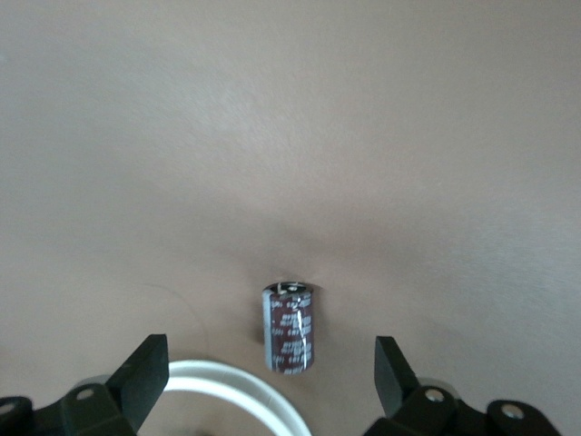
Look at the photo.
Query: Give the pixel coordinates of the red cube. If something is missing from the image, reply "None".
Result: None
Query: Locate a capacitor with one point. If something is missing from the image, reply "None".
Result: (288, 330)
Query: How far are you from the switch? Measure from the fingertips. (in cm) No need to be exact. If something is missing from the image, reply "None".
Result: None
